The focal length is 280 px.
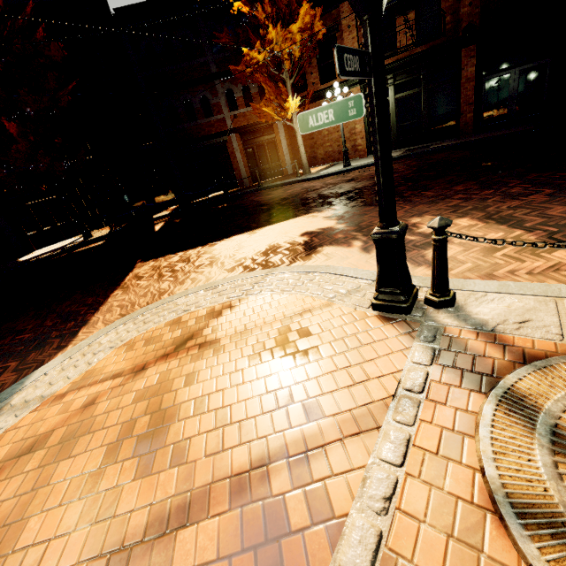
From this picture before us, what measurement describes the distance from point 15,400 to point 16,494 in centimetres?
150

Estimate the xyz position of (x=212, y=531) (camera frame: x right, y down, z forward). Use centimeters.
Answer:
(-39, 138, 157)

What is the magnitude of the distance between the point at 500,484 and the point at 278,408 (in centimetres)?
138

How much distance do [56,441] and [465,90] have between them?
17.4 meters

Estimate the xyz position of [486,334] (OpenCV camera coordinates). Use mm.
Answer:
(1705, 433, 2367)

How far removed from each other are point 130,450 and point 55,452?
0.76m

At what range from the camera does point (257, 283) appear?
15.1 ft

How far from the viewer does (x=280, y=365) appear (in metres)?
2.62

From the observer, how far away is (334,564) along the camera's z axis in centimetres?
132

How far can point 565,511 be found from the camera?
1.29 metres

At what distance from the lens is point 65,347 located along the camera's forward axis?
4367 mm

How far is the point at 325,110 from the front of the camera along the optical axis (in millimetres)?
2373

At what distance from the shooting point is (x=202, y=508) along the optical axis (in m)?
1.70

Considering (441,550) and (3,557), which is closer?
(441,550)

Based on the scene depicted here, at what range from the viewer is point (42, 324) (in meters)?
5.51

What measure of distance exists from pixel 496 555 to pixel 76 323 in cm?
610

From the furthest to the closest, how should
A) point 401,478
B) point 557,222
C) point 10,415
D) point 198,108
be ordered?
point 198,108 → point 557,222 → point 10,415 → point 401,478

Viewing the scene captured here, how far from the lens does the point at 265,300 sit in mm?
4078

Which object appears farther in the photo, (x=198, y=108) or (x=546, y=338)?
(x=198, y=108)

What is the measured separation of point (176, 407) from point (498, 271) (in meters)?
3.75

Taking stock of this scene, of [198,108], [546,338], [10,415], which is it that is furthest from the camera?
[198,108]

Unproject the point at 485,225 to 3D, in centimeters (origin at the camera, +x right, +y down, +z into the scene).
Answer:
(325, -93, 455)
